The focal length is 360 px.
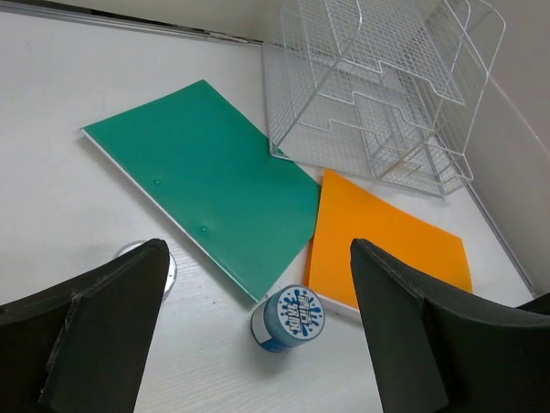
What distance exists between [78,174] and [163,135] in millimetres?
129

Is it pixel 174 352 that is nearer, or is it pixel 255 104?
pixel 174 352

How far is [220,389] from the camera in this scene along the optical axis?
1.264ft

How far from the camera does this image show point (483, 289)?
2.158 feet

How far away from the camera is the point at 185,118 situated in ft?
1.804

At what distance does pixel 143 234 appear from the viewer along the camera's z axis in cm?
43.4

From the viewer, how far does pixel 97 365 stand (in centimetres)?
8.9

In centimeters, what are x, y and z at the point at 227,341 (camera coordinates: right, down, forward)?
(-5.5, 15.7, 41.4)

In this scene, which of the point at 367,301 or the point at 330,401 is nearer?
the point at 367,301

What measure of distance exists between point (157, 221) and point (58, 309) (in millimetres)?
388

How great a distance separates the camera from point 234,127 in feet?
1.921

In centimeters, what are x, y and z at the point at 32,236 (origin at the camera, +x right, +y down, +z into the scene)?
(-26.2, 3.2, 38.0)

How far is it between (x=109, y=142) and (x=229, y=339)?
0.293 meters

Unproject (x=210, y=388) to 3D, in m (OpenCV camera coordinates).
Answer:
(-0.069, 0.196, 0.381)

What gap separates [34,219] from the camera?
389mm

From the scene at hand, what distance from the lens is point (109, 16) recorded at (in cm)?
60.3

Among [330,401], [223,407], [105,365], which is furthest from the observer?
[330,401]

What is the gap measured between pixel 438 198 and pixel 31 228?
69.8 centimetres

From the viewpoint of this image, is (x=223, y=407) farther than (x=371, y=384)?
No

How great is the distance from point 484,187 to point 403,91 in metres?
0.304

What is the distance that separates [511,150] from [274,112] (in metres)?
0.545

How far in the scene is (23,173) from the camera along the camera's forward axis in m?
0.409

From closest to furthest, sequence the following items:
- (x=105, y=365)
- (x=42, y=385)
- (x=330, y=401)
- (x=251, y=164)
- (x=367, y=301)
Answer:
(x=42, y=385)
(x=105, y=365)
(x=367, y=301)
(x=330, y=401)
(x=251, y=164)
